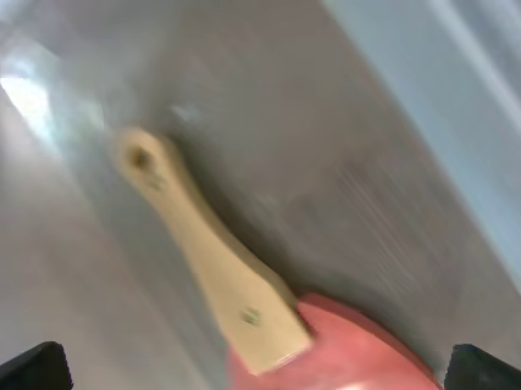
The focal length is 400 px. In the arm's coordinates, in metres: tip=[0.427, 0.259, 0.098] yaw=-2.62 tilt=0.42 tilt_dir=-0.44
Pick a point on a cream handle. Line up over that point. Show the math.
Cream handle: at (250, 299)
Spot straight below the gripper: (307, 272)
Error right in the picture ~ -0.022 m
Error up in the picture ~ -0.008 m
Picture right, in the arm's axes = (cos(yaw), sin(yaw)) = (cos(-2.62), sin(-2.62)) = (-0.867, -0.498)
Picture up, in the arm's axes = (-sin(yaw), cos(yaw)) = (0.498, -0.867)
Move = error right * picture right + error up * picture up = -0.022 * (-0.867, -0.498) + (-0.008) * (0.498, -0.867) = (0.015, 0.018) m
New position = tip + move = (0.427, 0.259) + (0.015, 0.018) = (0.442, 0.277) m
Distance to move = sqrt(0.015**2 + 0.018**2) = 0.023 m
Already lined up (within 0.02 m)? 0.023 >= 0.02, so no
